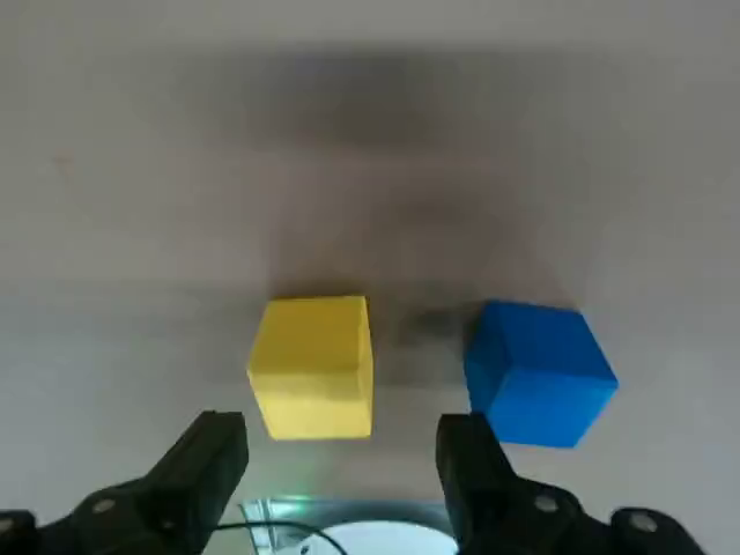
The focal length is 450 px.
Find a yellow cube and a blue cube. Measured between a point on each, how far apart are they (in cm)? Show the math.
Yellow cube: at (309, 370), depth ~ 18.2 cm
Blue cube: at (540, 378), depth ~ 18.3 cm
Difference in the image plane ~ 9.5 cm
Depth difference = 18.3 - 18.2 = 0.1 cm
Straight-line distance = sqrt(difference in the image plane**2 + depth difference**2) = sqrt(9.5**2 + 0.1**2) = 9.5 cm
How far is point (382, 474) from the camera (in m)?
0.311
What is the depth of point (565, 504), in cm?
9.2
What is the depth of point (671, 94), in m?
0.165
